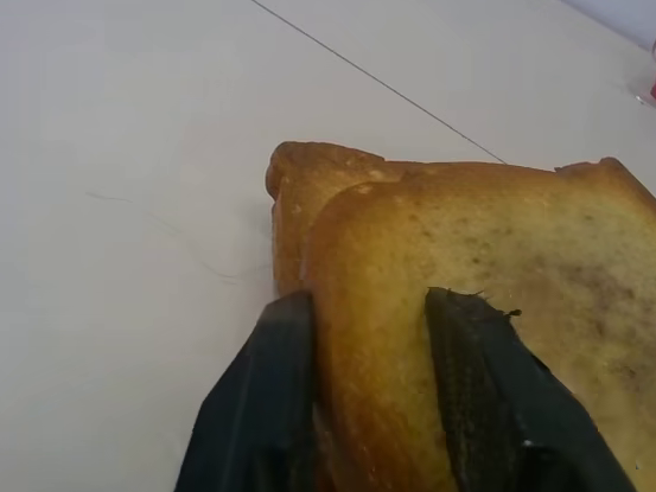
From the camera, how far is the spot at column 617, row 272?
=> 4.7 inches
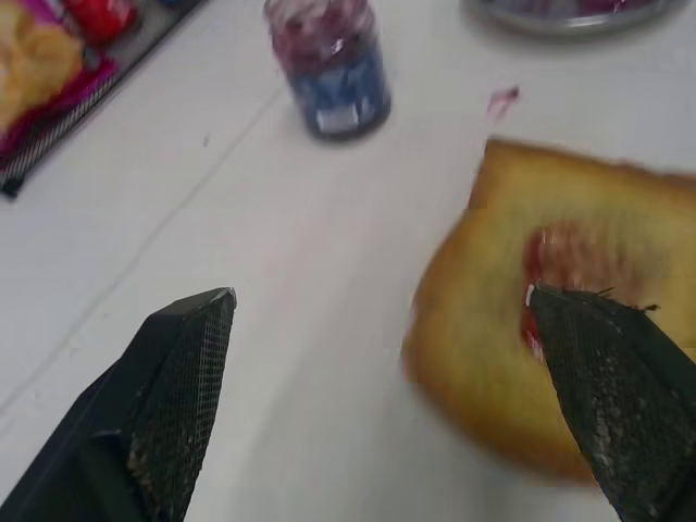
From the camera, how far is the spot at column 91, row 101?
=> 14.8 inches
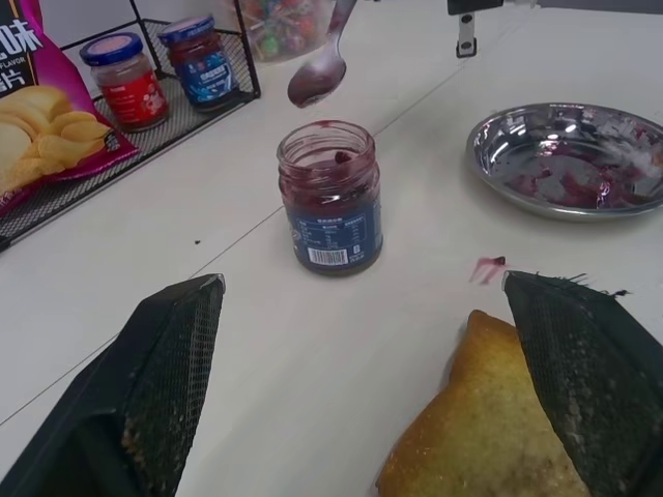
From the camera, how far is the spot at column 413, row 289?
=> 9.7 inches
